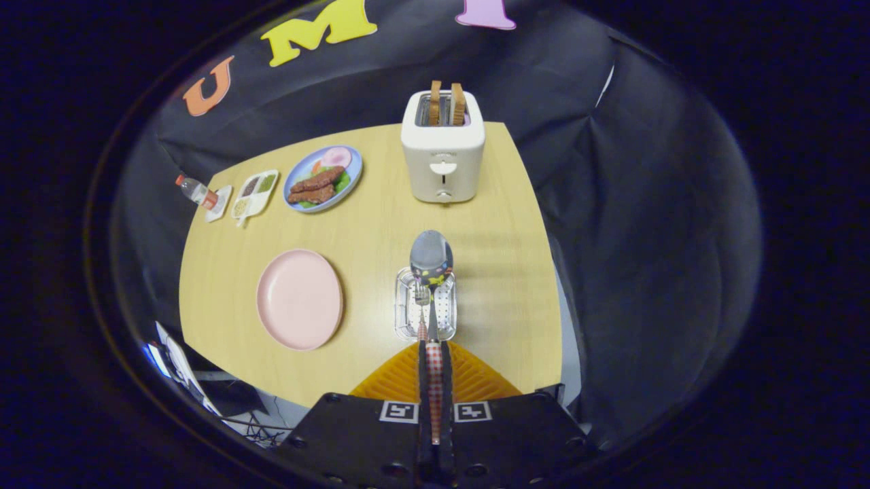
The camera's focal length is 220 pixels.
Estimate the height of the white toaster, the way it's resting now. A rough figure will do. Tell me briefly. As it sits, the white toaster is 175 millimetres tall.
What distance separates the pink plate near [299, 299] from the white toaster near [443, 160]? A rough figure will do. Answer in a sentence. The pink plate near [299, 299] and the white toaster near [443, 160] sit about 377 millimetres from each other.
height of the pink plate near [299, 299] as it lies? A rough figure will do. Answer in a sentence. The pink plate near [299, 299] rises 17 millimetres from the work surface.
